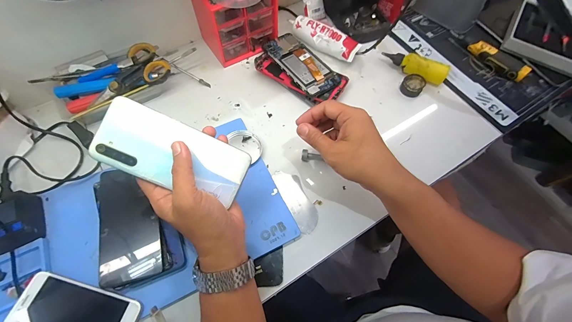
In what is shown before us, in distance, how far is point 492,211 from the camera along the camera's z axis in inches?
47.30

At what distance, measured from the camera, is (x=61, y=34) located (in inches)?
16.36

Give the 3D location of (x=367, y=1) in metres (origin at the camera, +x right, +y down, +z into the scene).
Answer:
(0.171, -0.337, 0.565)

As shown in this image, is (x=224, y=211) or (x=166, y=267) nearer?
(x=224, y=211)

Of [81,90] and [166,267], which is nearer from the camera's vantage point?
[166,267]

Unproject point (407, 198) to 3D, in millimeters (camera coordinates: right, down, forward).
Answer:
(143, 44, 315)

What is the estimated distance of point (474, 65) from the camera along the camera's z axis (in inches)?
21.31

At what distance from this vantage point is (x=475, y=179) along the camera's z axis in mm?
1267

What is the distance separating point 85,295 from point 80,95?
1.022 ft

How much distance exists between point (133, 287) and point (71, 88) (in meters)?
0.335

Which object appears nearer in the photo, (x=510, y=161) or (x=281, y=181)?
(x=281, y=181)

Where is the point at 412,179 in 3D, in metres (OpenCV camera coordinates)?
(0.152, 0.022, 0.321)

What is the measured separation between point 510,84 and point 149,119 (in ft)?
2.059

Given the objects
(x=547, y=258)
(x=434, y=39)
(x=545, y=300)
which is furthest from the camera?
(x=434, y=39)

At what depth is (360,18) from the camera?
553 millimetres

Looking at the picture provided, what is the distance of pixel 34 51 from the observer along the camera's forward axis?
1.349 feet

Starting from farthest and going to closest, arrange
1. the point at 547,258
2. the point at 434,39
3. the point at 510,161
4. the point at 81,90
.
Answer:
the point at 510,161, the point at 434,39, the point at 81,90, the point at 547,258

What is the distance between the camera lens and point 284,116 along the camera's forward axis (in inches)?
18.58

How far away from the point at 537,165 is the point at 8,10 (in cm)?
175.7

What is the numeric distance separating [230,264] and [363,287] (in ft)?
3.076

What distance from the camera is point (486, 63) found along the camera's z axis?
532mm

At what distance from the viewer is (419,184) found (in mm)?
322

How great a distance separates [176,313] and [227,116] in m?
0.301
